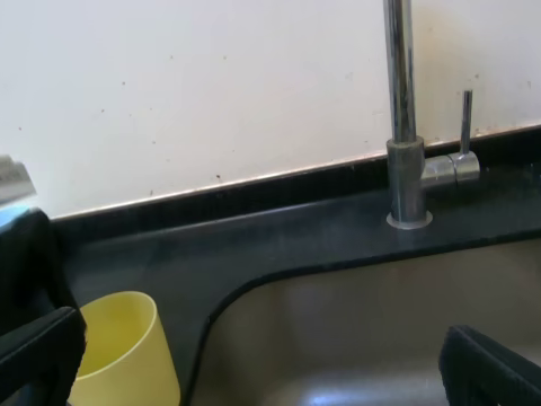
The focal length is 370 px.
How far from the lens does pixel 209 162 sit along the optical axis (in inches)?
19.41

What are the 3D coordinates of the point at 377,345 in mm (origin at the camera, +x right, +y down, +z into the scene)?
(115, 155, 401)

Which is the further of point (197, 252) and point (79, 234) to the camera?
point (79, 234)

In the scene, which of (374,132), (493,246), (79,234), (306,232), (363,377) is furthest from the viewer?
(79,234)

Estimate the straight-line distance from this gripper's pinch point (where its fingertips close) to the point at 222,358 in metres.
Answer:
0.266

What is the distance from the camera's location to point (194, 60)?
0.441m

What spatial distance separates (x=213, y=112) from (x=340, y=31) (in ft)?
0.584

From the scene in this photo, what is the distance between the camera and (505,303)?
378mm

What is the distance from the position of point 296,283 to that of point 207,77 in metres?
0.267

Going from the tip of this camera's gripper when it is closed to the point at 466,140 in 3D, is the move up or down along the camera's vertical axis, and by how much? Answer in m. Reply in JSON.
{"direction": "up", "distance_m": 0.100}

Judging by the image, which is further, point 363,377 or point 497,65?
point 497,65

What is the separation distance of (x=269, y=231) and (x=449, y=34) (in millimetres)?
314

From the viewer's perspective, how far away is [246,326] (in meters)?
0.367

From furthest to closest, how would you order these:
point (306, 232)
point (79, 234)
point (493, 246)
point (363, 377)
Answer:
point (79, 234), point (306, 232), point (363, 377), point (493, 246)

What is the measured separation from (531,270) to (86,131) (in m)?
0.536

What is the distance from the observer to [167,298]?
1.290ft

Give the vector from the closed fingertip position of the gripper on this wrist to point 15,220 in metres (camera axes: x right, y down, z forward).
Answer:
(-0.135, -0.026, 0.097)

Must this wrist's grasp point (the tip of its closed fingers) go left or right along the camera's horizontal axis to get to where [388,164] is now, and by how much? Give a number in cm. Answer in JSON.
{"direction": "right", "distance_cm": 12.5}

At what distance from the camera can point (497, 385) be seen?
0.077m

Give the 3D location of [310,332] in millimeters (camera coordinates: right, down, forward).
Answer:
(43, 139, 395)

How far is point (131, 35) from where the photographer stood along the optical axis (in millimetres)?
432

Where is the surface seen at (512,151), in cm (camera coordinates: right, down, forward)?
(31.0, -6.6, 47.8)

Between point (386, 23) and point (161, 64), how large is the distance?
0.851 ft

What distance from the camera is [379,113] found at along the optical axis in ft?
1.511

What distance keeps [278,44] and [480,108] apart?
266 mm

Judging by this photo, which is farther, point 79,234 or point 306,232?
point 79,234

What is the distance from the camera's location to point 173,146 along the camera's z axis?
0.485 metres
